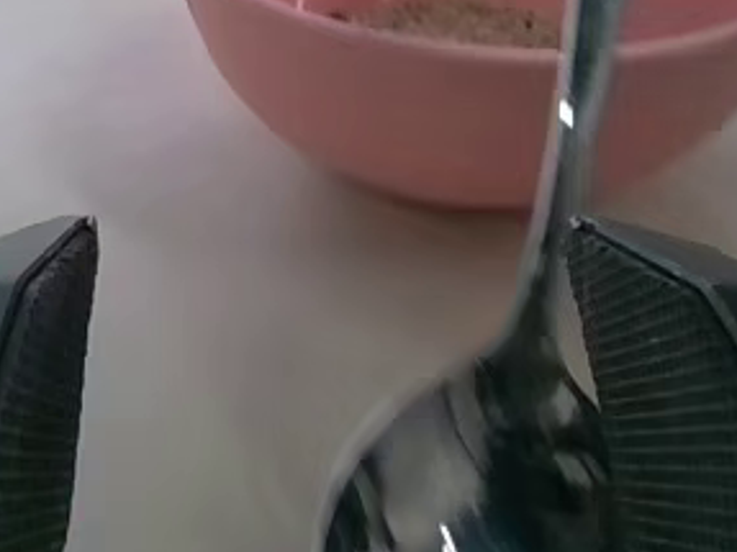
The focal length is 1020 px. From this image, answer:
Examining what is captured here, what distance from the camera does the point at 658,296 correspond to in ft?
0.288

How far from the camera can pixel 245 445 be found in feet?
0.549

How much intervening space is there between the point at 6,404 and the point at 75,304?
0.88 inches

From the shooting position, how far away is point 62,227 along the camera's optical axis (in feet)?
0.296

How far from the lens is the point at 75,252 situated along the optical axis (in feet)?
0.291

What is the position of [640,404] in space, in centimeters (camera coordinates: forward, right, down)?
(9.2, 2.3, 1.1)

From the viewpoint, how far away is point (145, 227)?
21.9 centimetres

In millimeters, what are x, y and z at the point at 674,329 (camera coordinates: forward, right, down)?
(85, 24, 4)

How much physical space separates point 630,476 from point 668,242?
0.021 meters

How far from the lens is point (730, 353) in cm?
7.6

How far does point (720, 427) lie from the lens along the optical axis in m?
0.077

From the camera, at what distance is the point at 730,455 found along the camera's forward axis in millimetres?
76

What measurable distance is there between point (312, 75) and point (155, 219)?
61 millimetres

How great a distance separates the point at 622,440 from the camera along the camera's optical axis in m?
0.097

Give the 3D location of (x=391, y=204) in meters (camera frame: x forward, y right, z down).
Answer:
(0.224, 0.005, -0.016)
